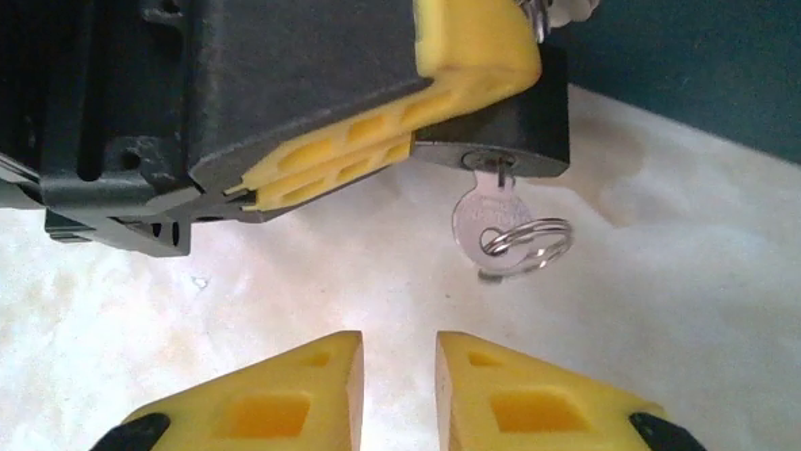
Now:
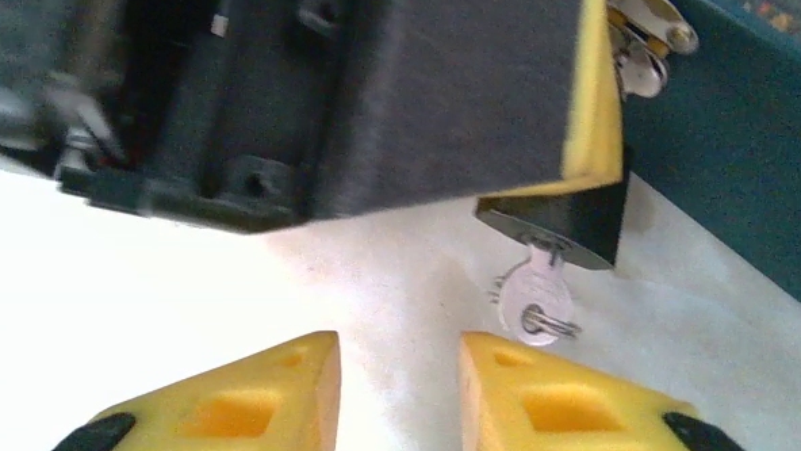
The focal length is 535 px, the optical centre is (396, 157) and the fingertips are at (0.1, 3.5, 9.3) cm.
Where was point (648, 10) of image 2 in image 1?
out of view
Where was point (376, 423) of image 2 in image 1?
[402, 423]
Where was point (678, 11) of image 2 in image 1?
out of view
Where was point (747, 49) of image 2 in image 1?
out of view
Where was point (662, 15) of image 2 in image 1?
out of view
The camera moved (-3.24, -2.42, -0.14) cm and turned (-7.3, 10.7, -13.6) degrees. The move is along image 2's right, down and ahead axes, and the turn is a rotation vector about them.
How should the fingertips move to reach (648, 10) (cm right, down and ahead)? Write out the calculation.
Same point in image 1: out of view, so can't triangulate
Depth: about 11.0 cm
Right of the camera = (x - centre x) * depth / focal length = (648 - 396) * 11.0 / 535 = 5.2 cm
Down from the camera = (y - centre y) * depth / focal length = (10 - 157) * 11.0 / 535 = -3.0 cm
Offset = (right, down, depth) - fingertips = (5.2, -3.0, 11.0) - (0.1, 3.5, 9.3) = (5.1, -6.5, 1.7) cm
Between the fingers? no
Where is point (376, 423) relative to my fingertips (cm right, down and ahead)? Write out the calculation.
Same point in image 1: (402, 423)
Lens distortion: small
With the camera's turn undone = (402, 423) rotated by (7.3, -10.7, 13.6) degrees = (251, 331)
Disparity in x = 251 - 376 = -125 px
Pixels from centre = 251 - 396 = -145 px
Depth = (focal length * move right - pixels from centre * move ahead) / disparity = (535 * (-3.24) - (-145) * (-0.14)) / (-125) = (-1733.4 - 20.3) / (-125) = -1753.7 / (-125) = 14.0 cm
Right of the camera = (x - centre x) * depth / focal length = (376 - 396) * 14.0 / 535 = -0.5 cm
Down from the camera = (y - centre y) * depth / focal length = (423 - 157) * 14.0 / 535 = 7.0 cm
Offset = (right, down, depth) - fingertips = (-0.5, 7.0, 14.0) - (0.1, 3.5, 9.3) = (-0.6, 3.5, 4.7) cm
Between the fingers? no
